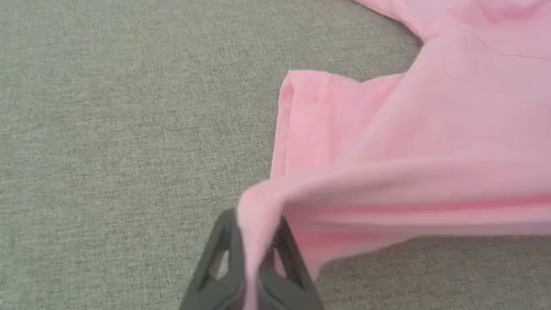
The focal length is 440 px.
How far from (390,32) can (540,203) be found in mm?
138

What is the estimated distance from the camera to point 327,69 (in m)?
0.233

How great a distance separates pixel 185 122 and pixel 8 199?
0.272ft

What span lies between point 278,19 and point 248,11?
0.021 meters

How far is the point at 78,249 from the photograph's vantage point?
0.552 ft

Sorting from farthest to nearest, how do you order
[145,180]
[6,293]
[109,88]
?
[109,88] > [145,180] > [6,293]

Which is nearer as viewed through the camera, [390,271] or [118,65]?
[390,271]

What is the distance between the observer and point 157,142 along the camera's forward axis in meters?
0.201

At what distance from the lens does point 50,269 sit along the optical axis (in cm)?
16.4

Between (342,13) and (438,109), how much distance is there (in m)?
0.108

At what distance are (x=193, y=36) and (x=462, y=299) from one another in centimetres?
19.4

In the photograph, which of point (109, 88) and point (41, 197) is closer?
point (41, 197)

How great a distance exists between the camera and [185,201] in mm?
182

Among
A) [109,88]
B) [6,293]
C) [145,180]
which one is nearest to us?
[6,293]

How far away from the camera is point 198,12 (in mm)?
273

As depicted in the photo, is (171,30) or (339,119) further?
(171,30)

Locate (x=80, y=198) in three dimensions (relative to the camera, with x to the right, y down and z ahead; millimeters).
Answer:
(-82, 19, 182)

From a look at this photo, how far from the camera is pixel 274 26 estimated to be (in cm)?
26.2

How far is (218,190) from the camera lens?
0.186 meters

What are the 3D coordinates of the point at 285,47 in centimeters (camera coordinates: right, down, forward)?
(0.5, -6.0, 24.7)

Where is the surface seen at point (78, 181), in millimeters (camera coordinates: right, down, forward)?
(-86, 12, 187)

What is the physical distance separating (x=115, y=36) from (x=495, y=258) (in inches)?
8.94

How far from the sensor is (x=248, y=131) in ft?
0.676
